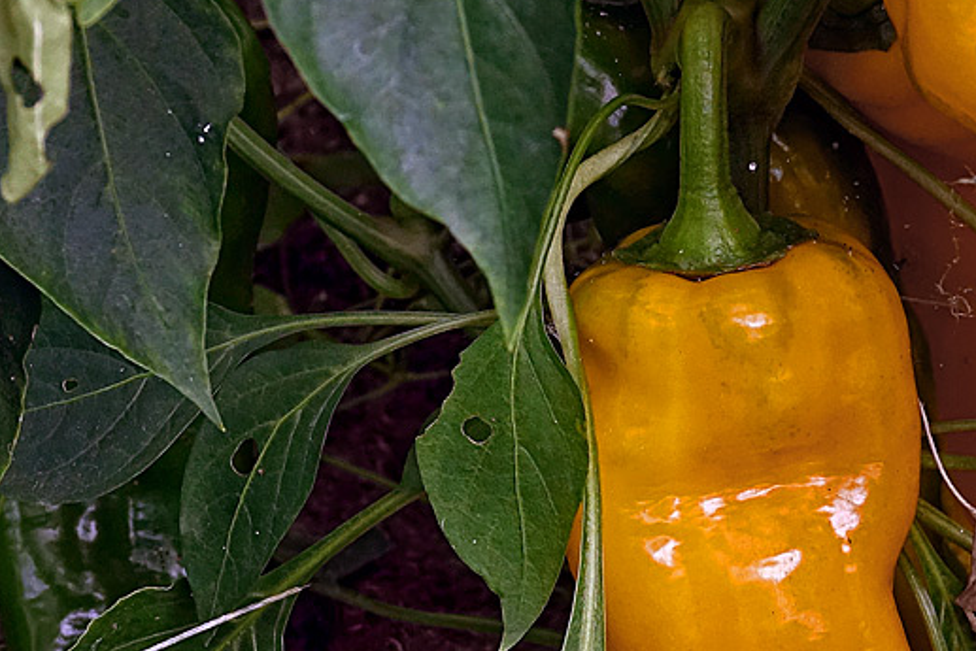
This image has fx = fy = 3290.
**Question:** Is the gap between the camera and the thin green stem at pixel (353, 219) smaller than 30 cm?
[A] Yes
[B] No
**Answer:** [B]

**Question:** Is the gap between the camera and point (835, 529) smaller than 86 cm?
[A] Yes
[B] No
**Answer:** [A]

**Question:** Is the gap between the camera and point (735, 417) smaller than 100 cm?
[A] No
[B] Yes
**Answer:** [B]

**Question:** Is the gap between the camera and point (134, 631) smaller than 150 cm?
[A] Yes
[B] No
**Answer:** [A]

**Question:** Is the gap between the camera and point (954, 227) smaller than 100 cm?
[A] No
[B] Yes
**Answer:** [B]

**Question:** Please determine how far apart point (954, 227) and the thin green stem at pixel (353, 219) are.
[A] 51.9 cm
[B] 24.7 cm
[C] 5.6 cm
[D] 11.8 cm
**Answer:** [D]

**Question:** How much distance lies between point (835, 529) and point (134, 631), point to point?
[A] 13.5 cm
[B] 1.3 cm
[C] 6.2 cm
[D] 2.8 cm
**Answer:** [A]

